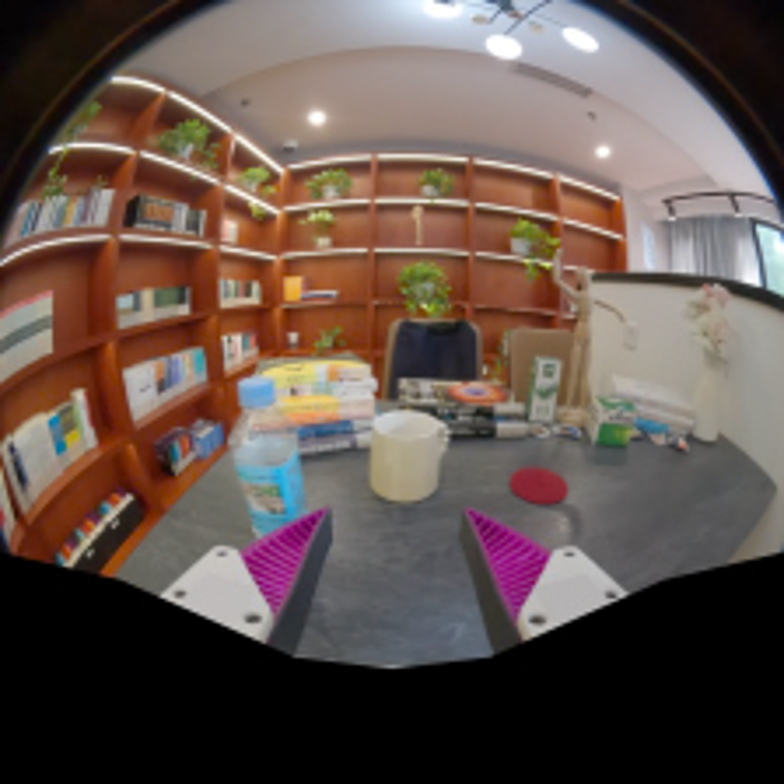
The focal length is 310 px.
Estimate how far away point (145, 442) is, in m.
1.282
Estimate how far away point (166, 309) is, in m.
1.267
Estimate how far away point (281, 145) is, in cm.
182.9
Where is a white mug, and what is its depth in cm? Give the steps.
Position in the image: (407, 446)
Edge pixels: (372, 455), (439, 455)
Size in the image = 439 − 372 = 67 px
True size ≈ 7.7 cm
Distance from the camera = focal length × true size / size in the image = 310 × 7.7 / 67 = 35.6 cm
